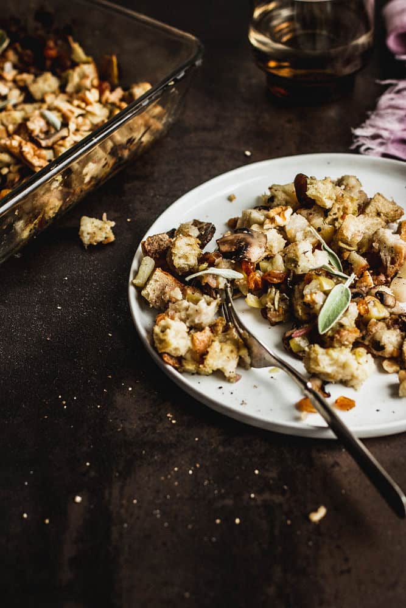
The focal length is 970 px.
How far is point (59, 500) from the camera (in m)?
0.562
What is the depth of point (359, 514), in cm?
54.7
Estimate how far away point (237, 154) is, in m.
0.777
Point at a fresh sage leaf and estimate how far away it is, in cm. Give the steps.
Position in the image: (335, 306)
Edge pixels: (319, 333), (353, 274)
Span in the image = √((353 - 319)² + (333 - 274)²) = 68 px
Real span ≈ 4.1 cm
Distance from the camera = focal length × real span / span in the image = 970 × 4.1 / 68 = 58.5 cm
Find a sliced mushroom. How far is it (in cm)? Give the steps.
Position in the image: (243, 245)
Edge pixels: (218, 245), (266, 245)
Span in the image = 266 - 218 = 48 px
Real span ≈ 3.1 cm
Distance from the camera = focal length × real span / span in the image = 970 × 3.1 / 48 = 62.6 cm
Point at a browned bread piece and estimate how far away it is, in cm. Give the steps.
Position in the image: (162, 289)
Edge pixels: (145, 299), (177, 279)
Span in the image = √((177 - 145)² + (299 - 279)²) = 38 px
Real span ≈ 2.4 cm
Distance from the camera = focal length × real span / span in the image = 970 × 2.4 / 38 = 61.3 cm
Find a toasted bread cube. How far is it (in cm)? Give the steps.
Position in the image: (339, 364)
Edge pixels: (304, 359), (373, 369)
Span in the image = √((373 - 304)² + (369 - 359)²) = 70 px
Real span ≈ 4.1 cm
Distance from the camera = focal length × real span / span in the image = 970 × 4.1 / 70 = 56.8 cm
